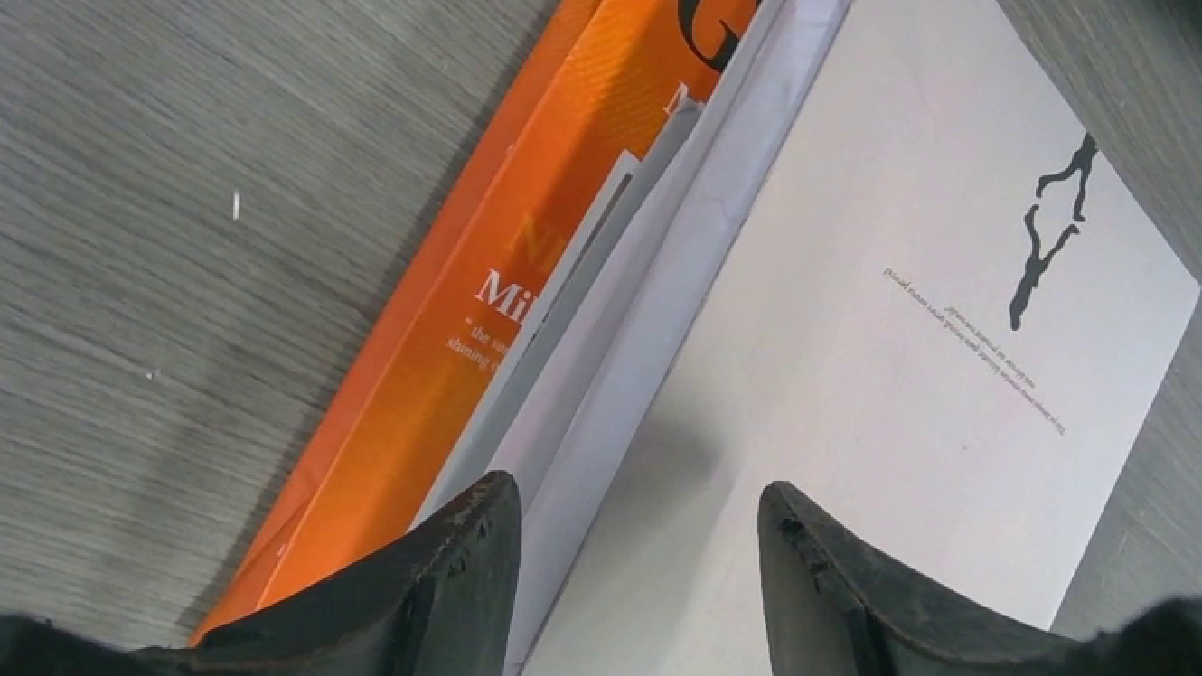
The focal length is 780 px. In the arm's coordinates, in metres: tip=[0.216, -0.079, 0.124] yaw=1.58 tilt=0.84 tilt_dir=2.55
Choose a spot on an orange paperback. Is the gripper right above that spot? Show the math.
Orange paperback: pixel (646, 26)
Going straight down, the gripper lands at: (624, 484)
Gap right in the image ~ 0.050 m
Gap up in the image ~ 0.105 m
Image right, in the arm's axes = (cos(yaw), sin(yaw)) = (cos(1.58), sin(1.58)) = (-0.009, 1.000)
Image up, in the arm's axes = (-sin(yaw), cos(yaw)) = (-1.000, -0.009)
Move = gap right * image right + gap up * image up = 0.050 * (-0.009, 1.000) + 0.105 * (-1.000, -0.009) = (-0.105, 0.049) m
Target = tip + move = (0.216, -0.079) + (-0.105, 0.049) = (0.111, -0.030) m
Length of the move = sqrt((-0.105)**2 + 0.049**2) = 0.116 m
Lined up (within 0.02 m)? 0.116 >= 0.02, so no
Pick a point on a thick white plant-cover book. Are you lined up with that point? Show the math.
Thick white plant-cover book: pixel (928, 351)
Going straight down, the gripper lands at: (624, 484)
Gap right in the image ~ 0.084 m
Gap up in the image ~ 0.019 m
Image right, in the arm's axes = (cos(yaw), sin(yaw)) = (cos(1.58), sin(1.58)) = (-0.009, 1.000)
Image up, in the arm's axes = (-sin(yaw), cos(yaw)) = (-1.000, -0.009)
Move = gap right * image right + gap up * image up = 0.084 * (-0.009, 1.000) + 0.019 * (-1.000, -0.009) = (-0.020, 0.084) m
Target = tip + move = (0.216, -0.079) + (-0.020, 0.084) = (0.196, 0.005) m
Length of the move = sqrt((-0.020)**2 + 0.084**2) = 0.086 m
Lined up (within 0.02 m)? 0.086 >= 0.02, so no
